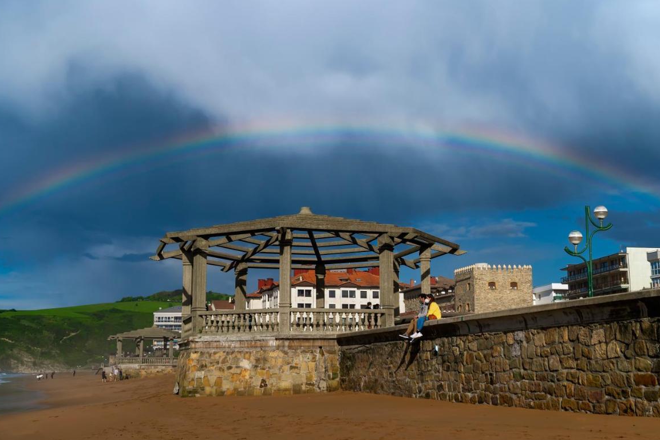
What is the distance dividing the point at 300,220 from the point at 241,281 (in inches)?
242

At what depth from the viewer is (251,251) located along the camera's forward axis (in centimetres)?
2186

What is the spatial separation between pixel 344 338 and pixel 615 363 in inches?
370

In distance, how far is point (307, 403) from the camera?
13.9m

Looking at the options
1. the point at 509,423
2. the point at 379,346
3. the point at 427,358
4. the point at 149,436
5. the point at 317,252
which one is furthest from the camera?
the point at 317,252

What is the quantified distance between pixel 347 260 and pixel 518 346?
539 inches

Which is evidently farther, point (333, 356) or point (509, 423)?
point (333, 356)

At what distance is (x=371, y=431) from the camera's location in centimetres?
876

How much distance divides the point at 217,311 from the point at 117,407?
3660 millimetres

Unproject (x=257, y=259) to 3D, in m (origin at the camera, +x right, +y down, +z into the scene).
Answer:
(-2.59, 1.41, 23.33)

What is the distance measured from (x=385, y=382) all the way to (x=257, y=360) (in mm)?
4084

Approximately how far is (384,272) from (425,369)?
19.1 ft

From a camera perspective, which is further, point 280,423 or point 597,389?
point 280,423

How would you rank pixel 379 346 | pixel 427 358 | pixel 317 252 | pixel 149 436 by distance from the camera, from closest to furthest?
pixel 149 436 → pixel 427 358 → pixel 379 346 → pixel 317 252

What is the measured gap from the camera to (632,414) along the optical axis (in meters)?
7.73

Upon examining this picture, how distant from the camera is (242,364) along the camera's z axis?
16.8 metres

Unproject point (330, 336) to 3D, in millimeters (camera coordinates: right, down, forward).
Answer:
(1, 3081, 17223)

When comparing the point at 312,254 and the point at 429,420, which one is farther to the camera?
the point at 312,254

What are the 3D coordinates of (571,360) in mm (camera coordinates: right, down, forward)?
(3295, 1919, 8833)

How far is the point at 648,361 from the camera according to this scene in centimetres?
764

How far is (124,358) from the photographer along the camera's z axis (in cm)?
5534

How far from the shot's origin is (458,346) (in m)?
11.5

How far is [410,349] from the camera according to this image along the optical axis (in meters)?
13.1
